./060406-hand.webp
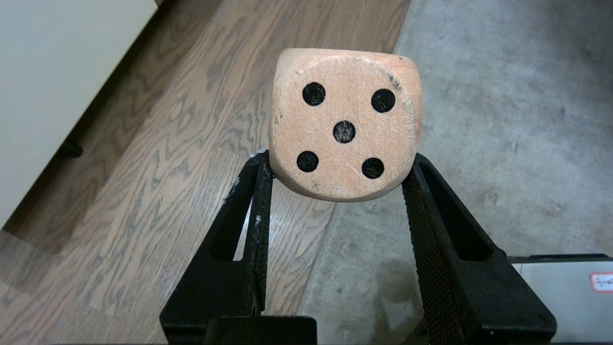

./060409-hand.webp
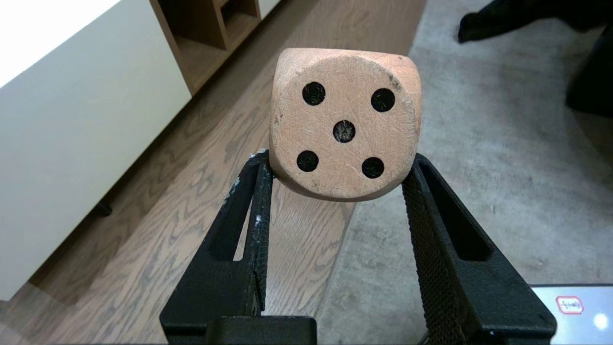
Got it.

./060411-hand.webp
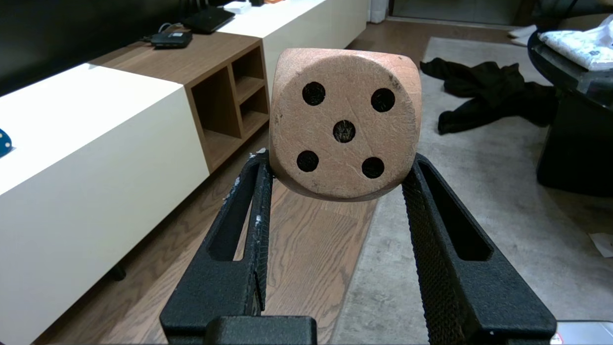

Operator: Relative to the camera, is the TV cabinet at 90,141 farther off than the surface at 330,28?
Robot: no
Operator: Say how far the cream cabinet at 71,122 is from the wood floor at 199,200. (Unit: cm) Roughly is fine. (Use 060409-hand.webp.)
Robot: 33
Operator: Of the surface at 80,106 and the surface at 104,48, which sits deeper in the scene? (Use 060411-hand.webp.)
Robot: surface at 104,48
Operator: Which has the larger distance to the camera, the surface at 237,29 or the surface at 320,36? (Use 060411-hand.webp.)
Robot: surface at 320,36
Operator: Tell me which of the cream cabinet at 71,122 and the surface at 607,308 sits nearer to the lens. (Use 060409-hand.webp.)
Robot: surface at 607,308
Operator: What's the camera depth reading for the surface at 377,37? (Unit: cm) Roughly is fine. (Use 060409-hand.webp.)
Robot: 113
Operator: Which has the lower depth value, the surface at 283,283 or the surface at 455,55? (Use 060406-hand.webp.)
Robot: surface at 283,283
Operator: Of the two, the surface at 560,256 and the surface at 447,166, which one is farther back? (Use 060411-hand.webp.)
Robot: surface at 447,166
